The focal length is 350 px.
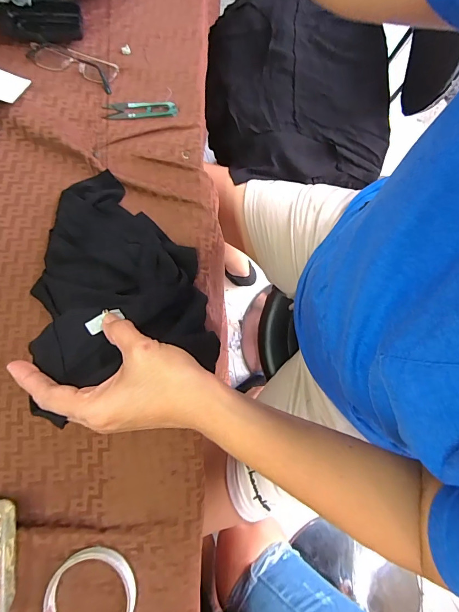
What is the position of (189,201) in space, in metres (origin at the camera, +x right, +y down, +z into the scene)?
(-0.052, -0.141, 0.453)

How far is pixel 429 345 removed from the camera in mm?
233

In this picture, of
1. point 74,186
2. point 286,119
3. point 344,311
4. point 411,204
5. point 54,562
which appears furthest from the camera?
point 286,119

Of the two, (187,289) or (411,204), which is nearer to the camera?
(411,204)

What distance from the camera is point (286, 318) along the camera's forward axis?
62.2 centimetres

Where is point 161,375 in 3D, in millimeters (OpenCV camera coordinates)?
(-48, 48, 263)

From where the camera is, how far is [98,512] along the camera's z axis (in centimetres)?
40.6

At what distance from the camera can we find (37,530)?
1.343 ft

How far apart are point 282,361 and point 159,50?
0.522 meters

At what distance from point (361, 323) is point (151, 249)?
9.98 inches

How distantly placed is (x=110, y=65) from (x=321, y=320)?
45.5 cm

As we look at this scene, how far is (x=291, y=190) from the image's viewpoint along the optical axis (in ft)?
1.845

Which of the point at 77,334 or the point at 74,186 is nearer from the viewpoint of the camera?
the point at 77,334

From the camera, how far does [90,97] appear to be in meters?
0.473

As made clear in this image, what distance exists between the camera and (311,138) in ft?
1.829

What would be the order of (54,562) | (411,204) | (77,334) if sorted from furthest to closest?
(54,562)
(77,334)
(411,204)

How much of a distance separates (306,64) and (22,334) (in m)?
0.609

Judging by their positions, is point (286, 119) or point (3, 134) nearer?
point (3, 134)

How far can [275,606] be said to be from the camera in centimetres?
55.1

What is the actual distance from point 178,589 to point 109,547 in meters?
0.080

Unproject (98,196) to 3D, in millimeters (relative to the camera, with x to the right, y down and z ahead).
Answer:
(-167, -144, 446)

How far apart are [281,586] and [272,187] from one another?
2.004ft

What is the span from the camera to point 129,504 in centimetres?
40.3
